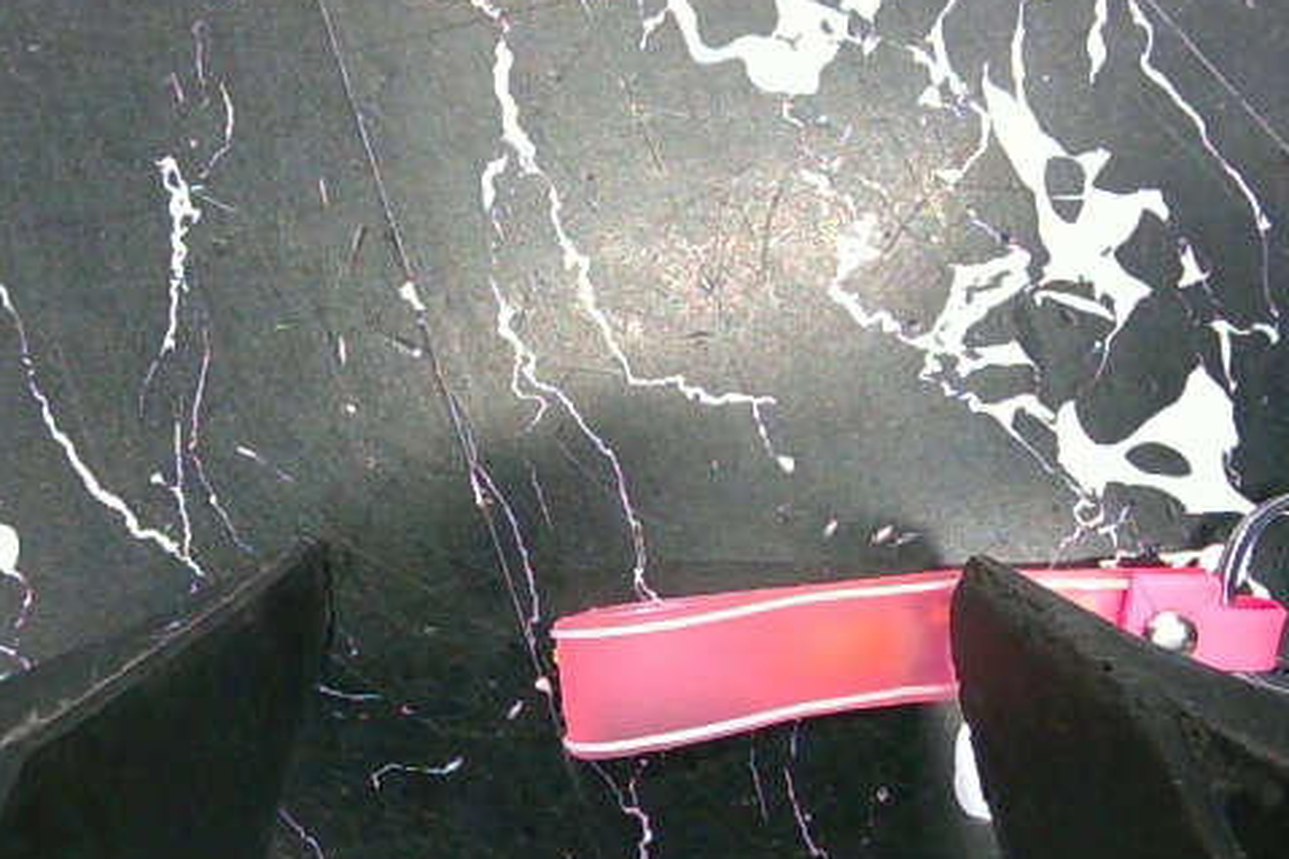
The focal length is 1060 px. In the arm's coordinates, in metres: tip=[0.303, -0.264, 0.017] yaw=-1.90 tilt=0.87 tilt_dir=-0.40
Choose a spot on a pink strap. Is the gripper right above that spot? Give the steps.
Pink strap: pixel (660, 674)
Spot straight below the gripper: (630, 577)
Offset right in the image ~ 0.003 m
Offset up in the image ~ -0.012 m
Image right, in the arm's axes = (cos(yaw), sin(yaw)) = (cos(-1.90), sin(-1.90)) = (-0.323, -0.946)
Image up, in the arm's axes = (-sin(yaw), cos(yaw)) = (0.946, -0.323)
Move = offset right * image right + offset up * image up = 0.003 * (-0.323, -0.946) + (-0.012) * (0.946, -0.323) = (-0.012, 0.001) m
Goal = tip + move = (0.303, -0.264) + (-0.012, 0.001) = (0.291, -0.263) m
Length of the move = sqrt((-0.012)**2 + 0.001**2) = 0.012 m
Lined up (within 0.02 m)? 0.012 < 0.02, so yes
